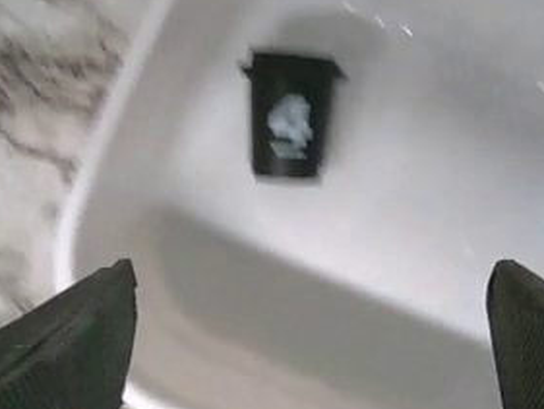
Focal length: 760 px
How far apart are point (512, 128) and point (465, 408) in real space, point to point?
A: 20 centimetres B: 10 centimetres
B
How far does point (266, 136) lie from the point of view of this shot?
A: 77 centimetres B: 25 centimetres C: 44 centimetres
B
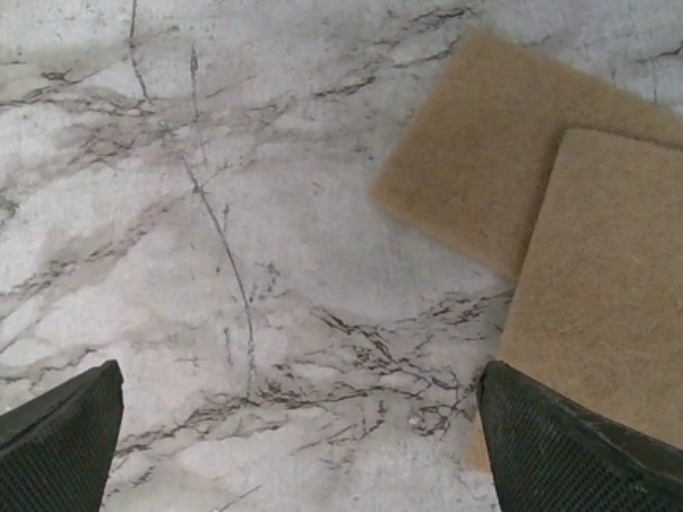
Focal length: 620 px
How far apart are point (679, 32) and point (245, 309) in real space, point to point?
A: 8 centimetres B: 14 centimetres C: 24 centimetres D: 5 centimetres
C
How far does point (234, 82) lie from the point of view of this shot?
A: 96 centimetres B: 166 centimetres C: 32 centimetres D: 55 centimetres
C
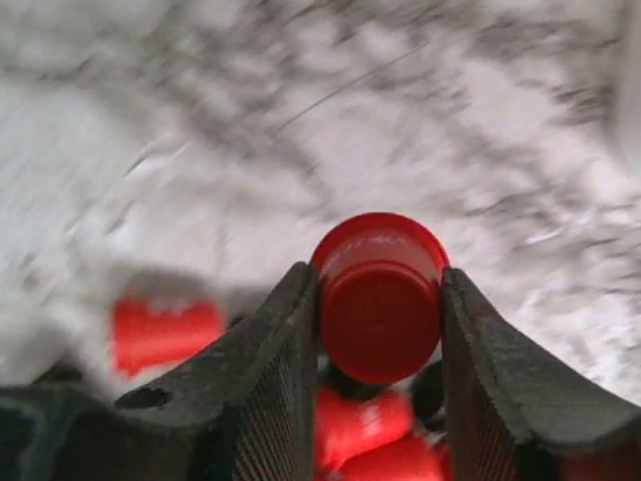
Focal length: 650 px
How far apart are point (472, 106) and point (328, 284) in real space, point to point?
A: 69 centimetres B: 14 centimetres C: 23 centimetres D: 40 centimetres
C
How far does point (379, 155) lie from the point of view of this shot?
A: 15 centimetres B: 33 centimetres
B
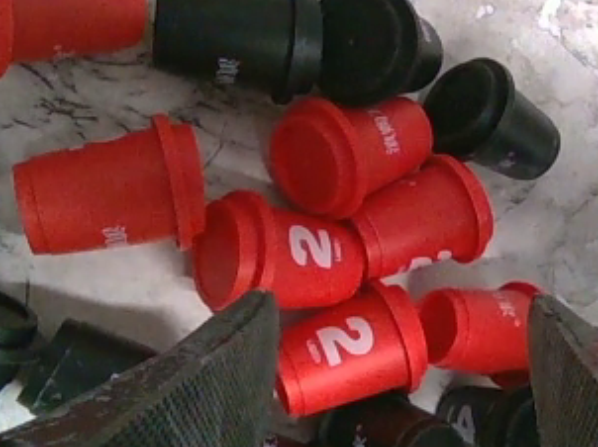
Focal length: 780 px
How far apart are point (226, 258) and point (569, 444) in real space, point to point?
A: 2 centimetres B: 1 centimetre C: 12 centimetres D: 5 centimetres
C
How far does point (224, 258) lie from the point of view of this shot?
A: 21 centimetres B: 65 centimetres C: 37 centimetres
A
